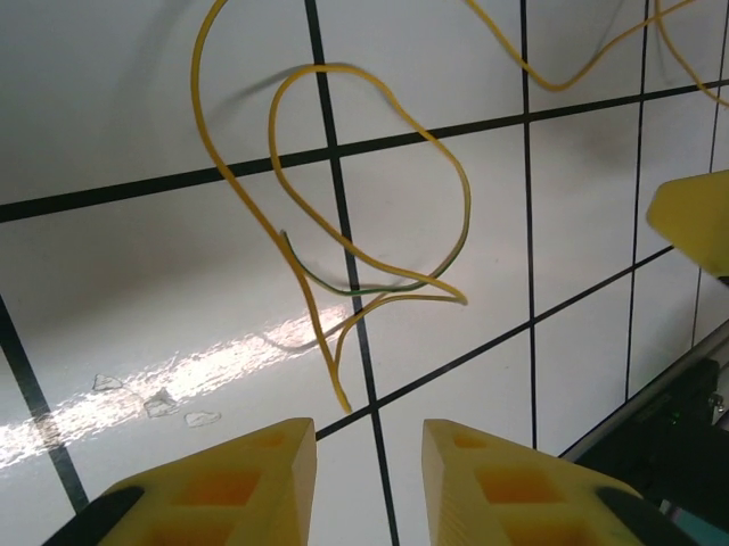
Question: How far is the point at column 567, row 27 from where the picture was taken?
Answer: Depth: 0.202 m.

Question: Is the distance from the camera to the point at column 289, row 480 smaller than the distance from the camera to the point at column 325, row 209? True or false?
Answer: true

Question: Which lies at the greater depth: the point at column 277, row 224 or the point at column 197, row 473?
Answer: The point at column 277, row 224 sits farther back.

Question: What depth would a depth sensor at the camera report for the point at column 330, row 27?
Answer: Approximately 0.141 m.

Question: What distance separates the point at column 556, row 505 from the point at column 567, row 27?
Answer: The distance is about 0.212 m.

Question: Say whether the point at column 556, row 505 is located less than 0.03 m from the camera that shot this. True or false?
Answer: false

Question: I'd like to know the distance between the point at column 330, row 27 and the point at column 197, row 473.
Answer: I'd say 0.131 m.

